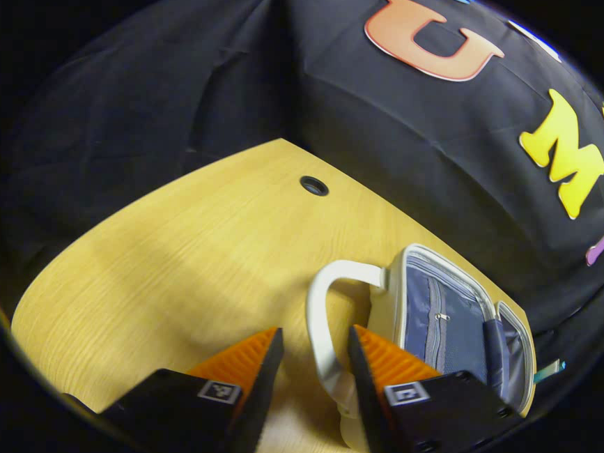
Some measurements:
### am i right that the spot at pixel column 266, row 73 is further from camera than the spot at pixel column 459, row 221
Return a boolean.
false

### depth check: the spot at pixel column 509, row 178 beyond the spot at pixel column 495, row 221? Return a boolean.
false

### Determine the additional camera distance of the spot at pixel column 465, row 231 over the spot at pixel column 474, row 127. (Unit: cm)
12 centimetres

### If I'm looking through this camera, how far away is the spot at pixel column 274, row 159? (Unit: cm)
37 centimetres

